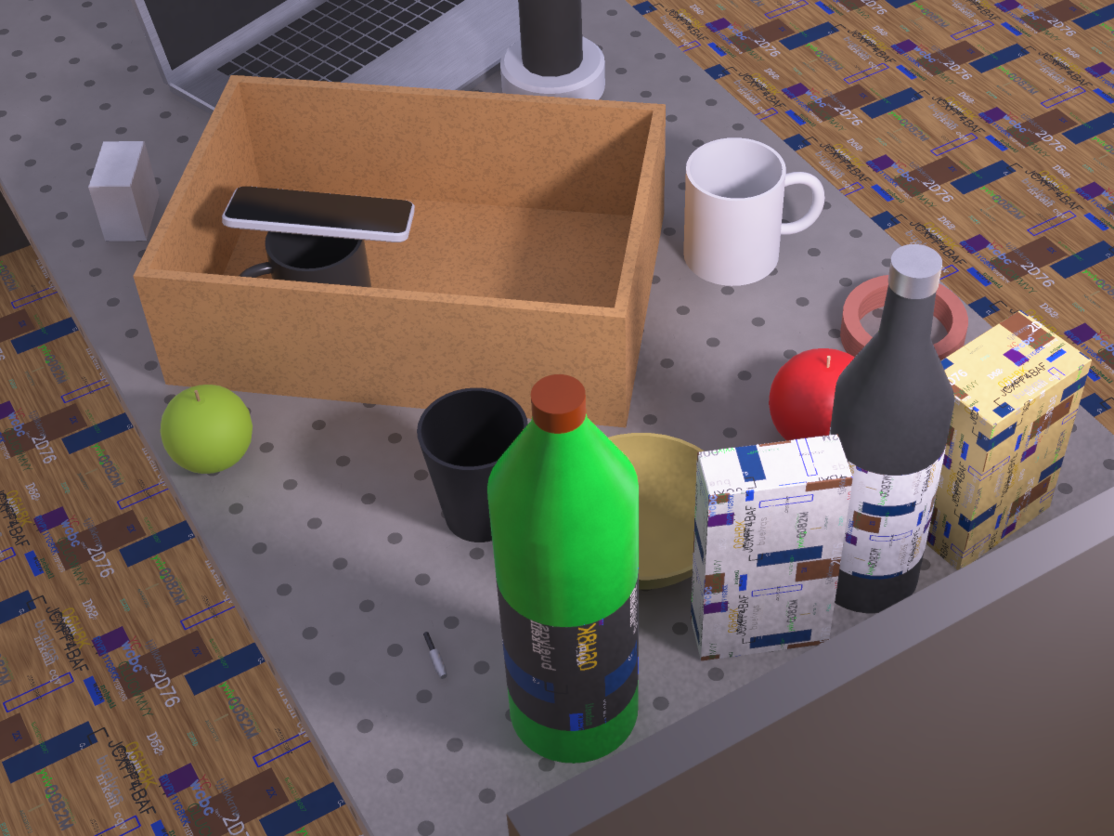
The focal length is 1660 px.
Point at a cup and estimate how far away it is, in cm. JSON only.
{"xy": [468, 441], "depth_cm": 123.8}
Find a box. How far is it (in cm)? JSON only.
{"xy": [123, 190], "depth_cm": 143.8}
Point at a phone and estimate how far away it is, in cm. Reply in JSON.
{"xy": [319, 214], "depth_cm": 134.1}
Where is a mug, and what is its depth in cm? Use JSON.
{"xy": [742, 225], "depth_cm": 136.5}
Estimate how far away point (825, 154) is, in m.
2.570
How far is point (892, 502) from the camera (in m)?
1.088
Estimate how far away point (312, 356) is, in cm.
130.5
